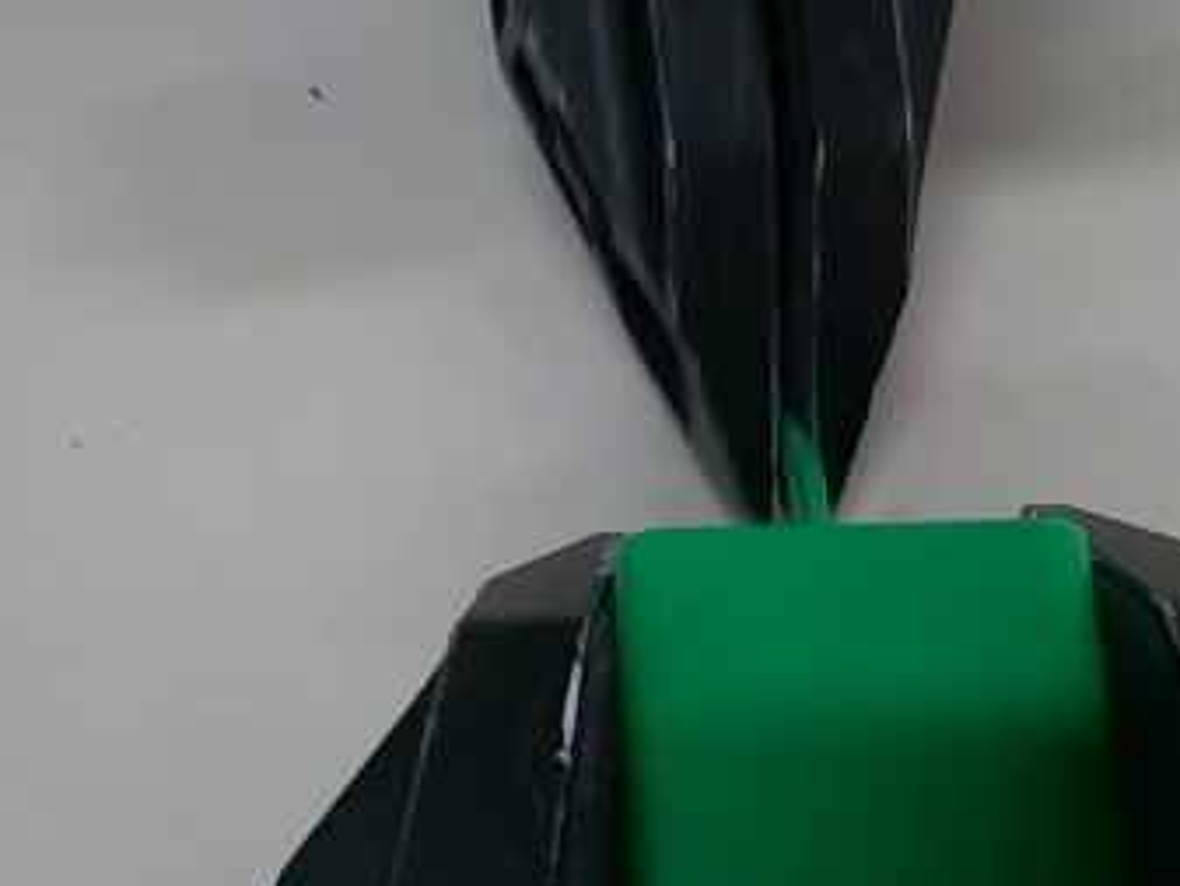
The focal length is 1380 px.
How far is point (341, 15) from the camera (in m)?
0.12
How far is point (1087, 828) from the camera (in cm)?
7.4
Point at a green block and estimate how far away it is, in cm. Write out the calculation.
Pixel: (866, 740)
Opposite edges: (628, 789), (1115, 775)
Size in pixels = √((1115 - 628)² + (789 - 775)²) = 487 px
Physical size ≈ 2.7 cm
Depth = focal length × physical size / size in pixels = 1380 × 2.7 / 487 = 7.7 cm
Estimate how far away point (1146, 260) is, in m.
0.11
